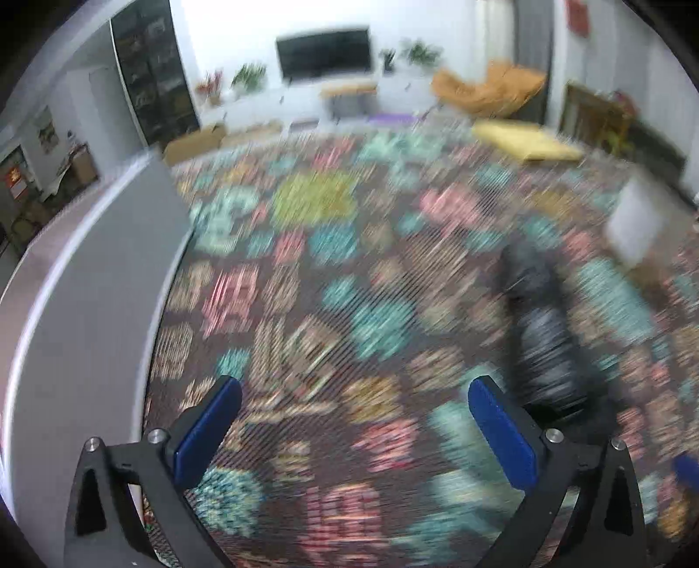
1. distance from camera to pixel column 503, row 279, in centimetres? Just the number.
17.6
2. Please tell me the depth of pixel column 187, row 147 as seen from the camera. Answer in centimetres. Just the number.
192.9
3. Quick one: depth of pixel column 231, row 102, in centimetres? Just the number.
193.1
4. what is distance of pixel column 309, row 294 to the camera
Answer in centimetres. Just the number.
19.2
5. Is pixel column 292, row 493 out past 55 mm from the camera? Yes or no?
yes
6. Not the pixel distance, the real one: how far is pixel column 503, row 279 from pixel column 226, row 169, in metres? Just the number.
0.421
